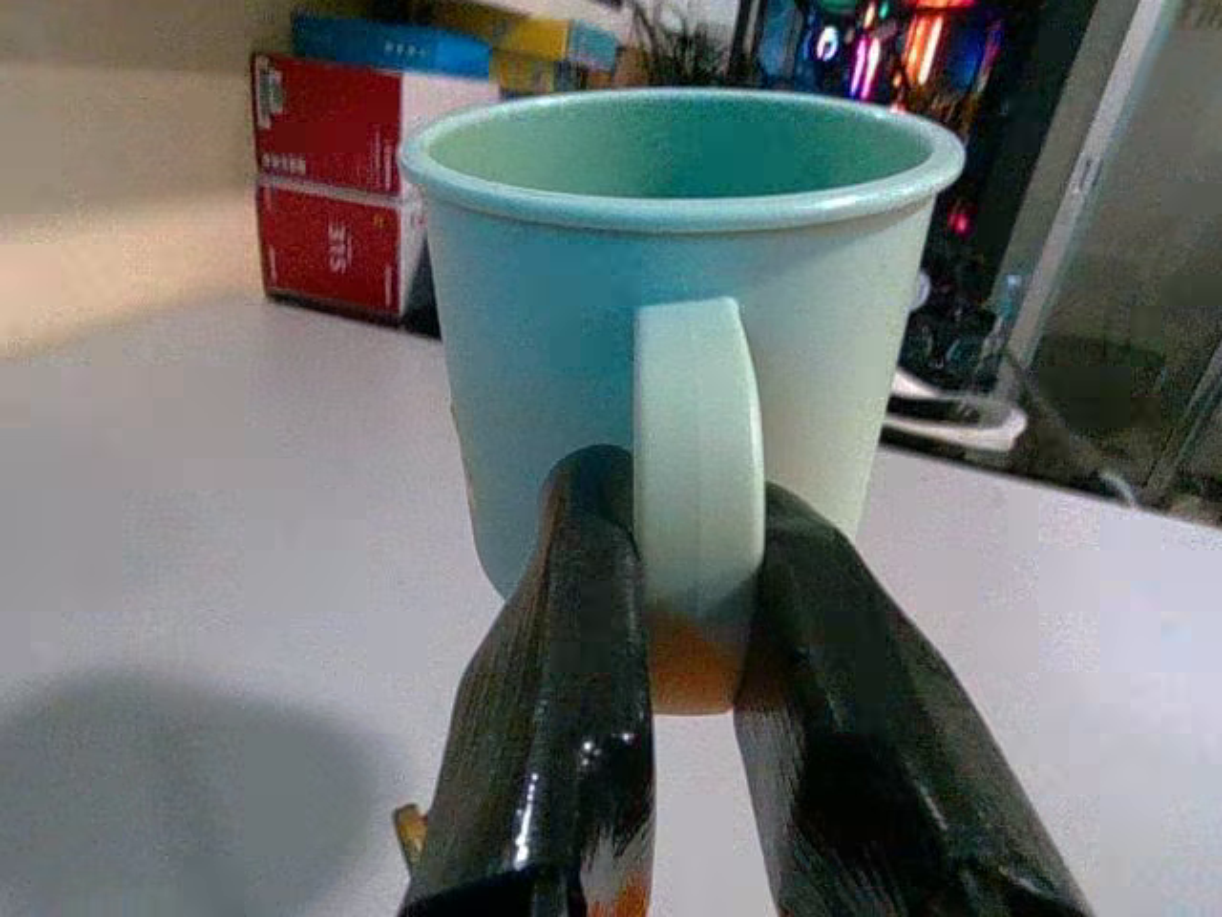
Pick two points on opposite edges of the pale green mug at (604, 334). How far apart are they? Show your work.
True size: about 7.6 cm
Opposite edges: (436, 285), (881, 415)
Size in pixels = sqrt((881 - 436)^2 + (415 - 285)^2) = 464 px
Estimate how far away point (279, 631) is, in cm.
32.6
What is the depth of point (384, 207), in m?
0.711
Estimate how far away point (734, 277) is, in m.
0.096
